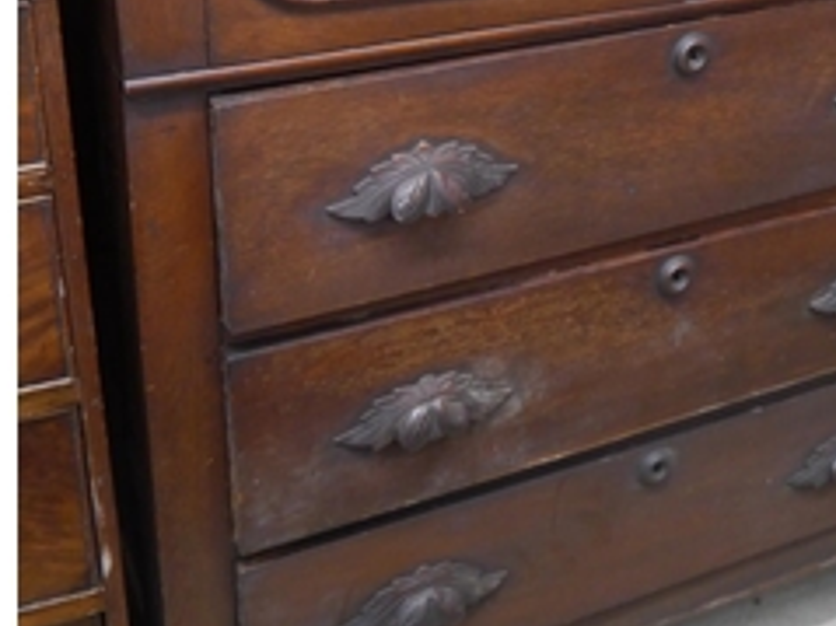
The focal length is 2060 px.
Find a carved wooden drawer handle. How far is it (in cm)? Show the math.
Position in the image: (424, 183)
Edges: (330, 208), (515, 166)
Size in pixels = sqrt((515 - 330)^2 + (208 - 166)^2) = 190 px
Real size: about 15.3 cm
Distance from the camera = focal length * real size / size in pixels = 2060 * 15.3 / 190 = 165.9 cm
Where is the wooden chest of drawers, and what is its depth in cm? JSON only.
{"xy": [547, 138], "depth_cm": 173.1}
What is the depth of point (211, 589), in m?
1.752
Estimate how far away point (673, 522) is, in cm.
200.0
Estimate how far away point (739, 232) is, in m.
1.890
